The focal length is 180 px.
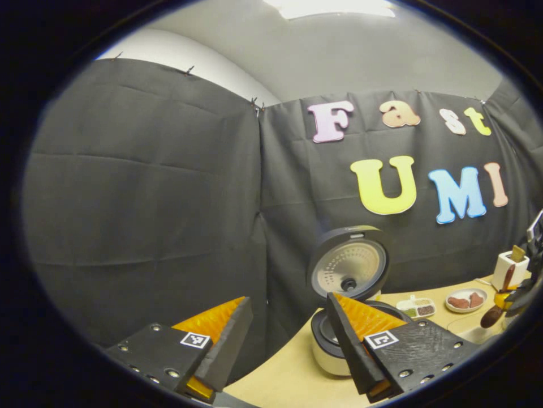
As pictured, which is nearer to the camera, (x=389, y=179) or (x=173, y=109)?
(x=173, y=109)

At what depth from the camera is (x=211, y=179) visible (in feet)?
2.766

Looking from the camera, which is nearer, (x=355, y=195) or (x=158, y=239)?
(x=158, y=239)

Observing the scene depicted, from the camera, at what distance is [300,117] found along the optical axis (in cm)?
110.7

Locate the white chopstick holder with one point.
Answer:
[501,265]

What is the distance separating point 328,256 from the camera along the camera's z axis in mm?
402

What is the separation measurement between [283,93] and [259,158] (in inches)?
99.66

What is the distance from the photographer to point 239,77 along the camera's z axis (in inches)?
76.80

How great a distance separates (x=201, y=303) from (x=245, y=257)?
0.371 metres

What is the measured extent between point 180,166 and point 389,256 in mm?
853

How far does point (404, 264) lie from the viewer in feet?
2.236

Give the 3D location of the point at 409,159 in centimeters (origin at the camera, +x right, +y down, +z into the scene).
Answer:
(73.3, -27.8, 73.3)

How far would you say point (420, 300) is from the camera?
0.438 metres

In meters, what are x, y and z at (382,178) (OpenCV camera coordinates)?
(0.574, -0.157, 0.808)

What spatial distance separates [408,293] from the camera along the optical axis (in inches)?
21.00

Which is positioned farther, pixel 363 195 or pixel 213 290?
pixel 363 195

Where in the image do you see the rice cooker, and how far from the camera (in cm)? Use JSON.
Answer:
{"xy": [349, 283], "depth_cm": 41.2}

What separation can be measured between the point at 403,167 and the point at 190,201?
1059mm

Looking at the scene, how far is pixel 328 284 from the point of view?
0.423 metres
